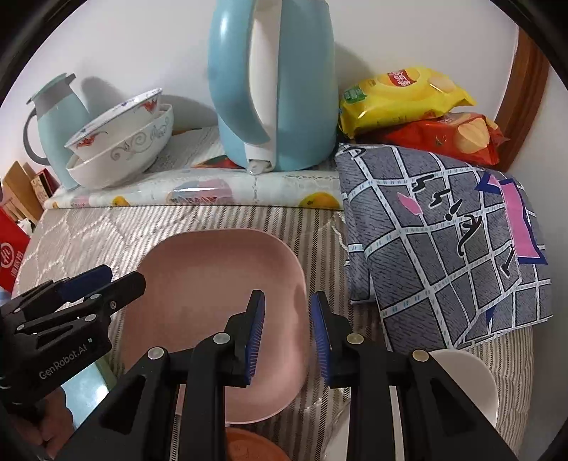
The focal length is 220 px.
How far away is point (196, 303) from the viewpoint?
6.40 inches

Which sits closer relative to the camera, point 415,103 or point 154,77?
point 415,103

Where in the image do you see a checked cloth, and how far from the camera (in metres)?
[443,241], 0.146 metres

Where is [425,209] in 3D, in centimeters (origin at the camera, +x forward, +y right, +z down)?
(15.3, 11.2, -2.7)

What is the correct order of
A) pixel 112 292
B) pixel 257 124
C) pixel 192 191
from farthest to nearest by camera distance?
pixel 192 191 → pixel 257 124 → pixel 112 292

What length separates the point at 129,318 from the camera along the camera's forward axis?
131 mm

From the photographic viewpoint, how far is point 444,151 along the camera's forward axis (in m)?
0.171

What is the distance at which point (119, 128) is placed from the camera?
0.181 metres

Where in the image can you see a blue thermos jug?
(56, 120)

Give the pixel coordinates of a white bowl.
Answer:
(464, 383)

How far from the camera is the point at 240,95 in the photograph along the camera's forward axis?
0.385 ft

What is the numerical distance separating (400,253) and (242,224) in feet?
0.477

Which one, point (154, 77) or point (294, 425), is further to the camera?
point (154, 77)

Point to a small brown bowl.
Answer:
(251,446)

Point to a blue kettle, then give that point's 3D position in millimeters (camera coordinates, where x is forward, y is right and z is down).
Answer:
(273, 84), at (153, -12, -135)

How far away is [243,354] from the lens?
0.069 meters

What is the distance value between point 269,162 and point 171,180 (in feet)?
0.365

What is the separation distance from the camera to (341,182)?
17.0 cm

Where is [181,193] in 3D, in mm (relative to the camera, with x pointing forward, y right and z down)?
(206, -112, -51)

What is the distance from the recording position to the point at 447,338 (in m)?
0.096

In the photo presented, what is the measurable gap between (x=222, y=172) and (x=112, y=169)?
15.3 centimetres

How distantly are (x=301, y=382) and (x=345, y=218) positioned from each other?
0.126m
